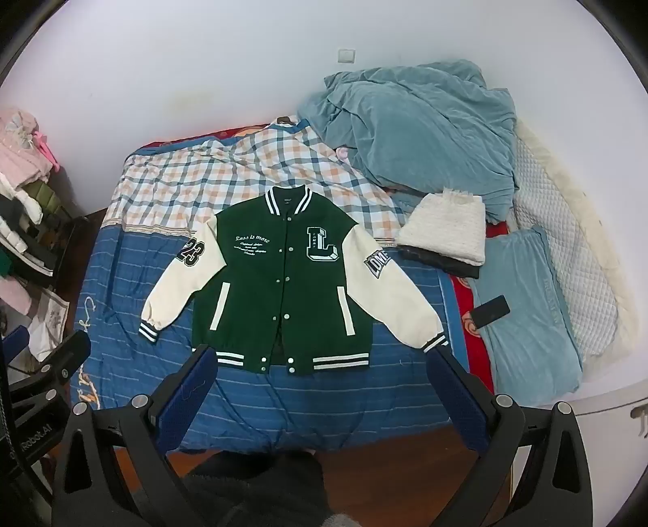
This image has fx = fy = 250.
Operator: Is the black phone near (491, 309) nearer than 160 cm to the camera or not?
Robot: Yes
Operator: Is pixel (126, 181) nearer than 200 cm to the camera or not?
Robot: Yes
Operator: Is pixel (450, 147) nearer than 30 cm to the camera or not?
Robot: No
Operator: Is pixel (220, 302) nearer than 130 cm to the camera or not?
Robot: Yes
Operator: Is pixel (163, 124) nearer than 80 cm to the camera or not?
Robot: No
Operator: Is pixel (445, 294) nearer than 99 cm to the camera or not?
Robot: Yes
